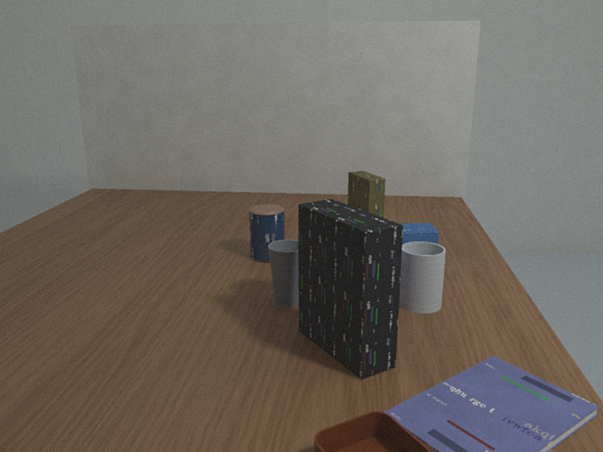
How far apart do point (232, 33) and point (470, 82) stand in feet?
2.335

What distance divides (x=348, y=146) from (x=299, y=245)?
3.033 feet

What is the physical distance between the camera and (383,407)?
0.683m

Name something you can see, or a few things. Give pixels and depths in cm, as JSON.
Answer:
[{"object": "can", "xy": [265, 230], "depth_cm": 113.8}, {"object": "box", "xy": [350, 284], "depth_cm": 72.7}, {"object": "mug", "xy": [422, 277], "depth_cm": 91.4}, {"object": "book", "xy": [493, 416], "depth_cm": 64.7}]

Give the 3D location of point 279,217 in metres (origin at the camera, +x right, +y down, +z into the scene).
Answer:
(-0.046, -0.018, 1.142)

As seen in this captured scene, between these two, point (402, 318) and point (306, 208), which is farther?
point (402, 318)

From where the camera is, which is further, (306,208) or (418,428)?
(306,208)

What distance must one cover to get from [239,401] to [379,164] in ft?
3.719

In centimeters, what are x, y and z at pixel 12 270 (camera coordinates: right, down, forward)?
(-59.0, 9.0, 112.6)

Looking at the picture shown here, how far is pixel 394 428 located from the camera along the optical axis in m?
0.605

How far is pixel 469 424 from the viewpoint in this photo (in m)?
0.633

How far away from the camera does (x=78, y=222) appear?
144.8cm

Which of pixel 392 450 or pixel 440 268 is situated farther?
pixel 440 268

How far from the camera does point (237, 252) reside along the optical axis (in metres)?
1.226

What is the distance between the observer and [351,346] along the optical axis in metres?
0.747

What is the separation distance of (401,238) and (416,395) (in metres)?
0.196

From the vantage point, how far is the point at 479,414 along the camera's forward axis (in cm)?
65.0

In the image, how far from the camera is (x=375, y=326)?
72.8cm
